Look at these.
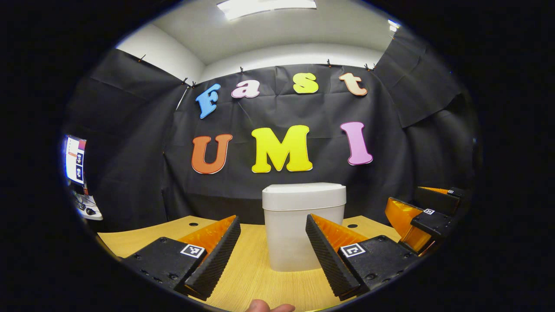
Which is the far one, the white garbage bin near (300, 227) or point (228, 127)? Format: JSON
{"estimate": "point (228, 127)"}
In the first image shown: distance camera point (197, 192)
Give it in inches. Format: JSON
{"estimate_in": 28.7}
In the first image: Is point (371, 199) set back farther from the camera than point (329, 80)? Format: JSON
{"estimate": false}
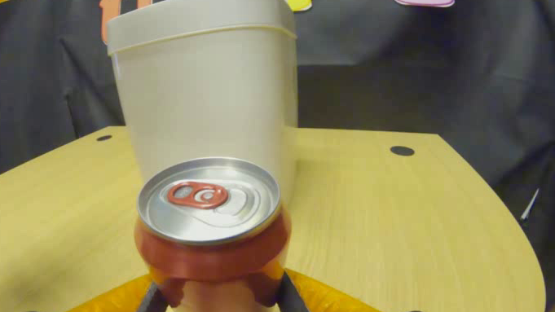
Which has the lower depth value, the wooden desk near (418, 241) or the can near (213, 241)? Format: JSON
{"estimate": "can"}
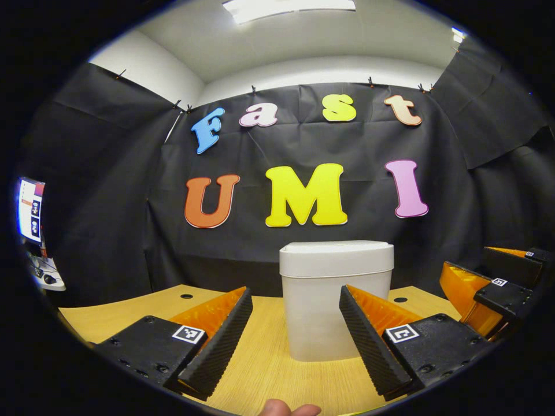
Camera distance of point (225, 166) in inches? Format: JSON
{"estimate_in": 33.6}
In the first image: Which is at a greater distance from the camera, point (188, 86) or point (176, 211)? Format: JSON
{"estimate": "point (188, 86)"}
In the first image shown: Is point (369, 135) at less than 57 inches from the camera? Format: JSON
{"estimate": true}
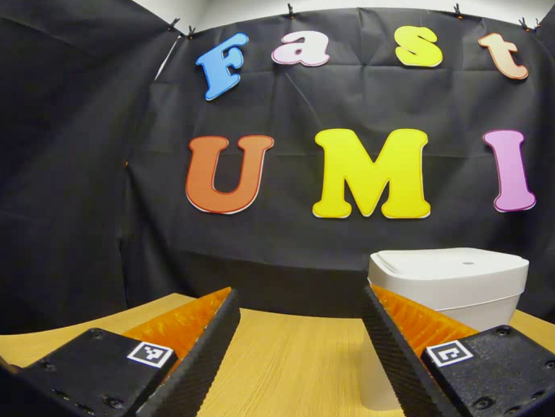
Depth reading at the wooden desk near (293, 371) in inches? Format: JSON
{"estimate_in": 15.1}
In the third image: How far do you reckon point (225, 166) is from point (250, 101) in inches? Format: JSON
{"estimate_in": 19.8}
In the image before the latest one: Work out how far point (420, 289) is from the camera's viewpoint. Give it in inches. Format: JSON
{"estimate_in": 19.9}
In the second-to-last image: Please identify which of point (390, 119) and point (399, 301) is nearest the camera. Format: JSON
{"estimate": "point (399, 301)"}
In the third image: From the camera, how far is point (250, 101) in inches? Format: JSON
{"estimate_in": 36.5}
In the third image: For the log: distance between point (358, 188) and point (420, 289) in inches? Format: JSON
{"estimate_in": 21.9}
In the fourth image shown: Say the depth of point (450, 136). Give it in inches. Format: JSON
{"estimate_in": 23.3}
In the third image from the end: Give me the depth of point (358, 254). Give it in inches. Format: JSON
{"estimate_in": 10.5}
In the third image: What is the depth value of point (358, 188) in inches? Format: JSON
{"estimate_in": 27.1}
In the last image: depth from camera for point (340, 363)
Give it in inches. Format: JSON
{"estimate_in": 16.0}
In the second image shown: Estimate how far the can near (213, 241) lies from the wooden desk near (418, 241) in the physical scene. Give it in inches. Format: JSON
{"estimate_in": 11.3}
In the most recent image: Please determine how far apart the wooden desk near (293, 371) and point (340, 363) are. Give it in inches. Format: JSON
{"estimate_in": 3.7}
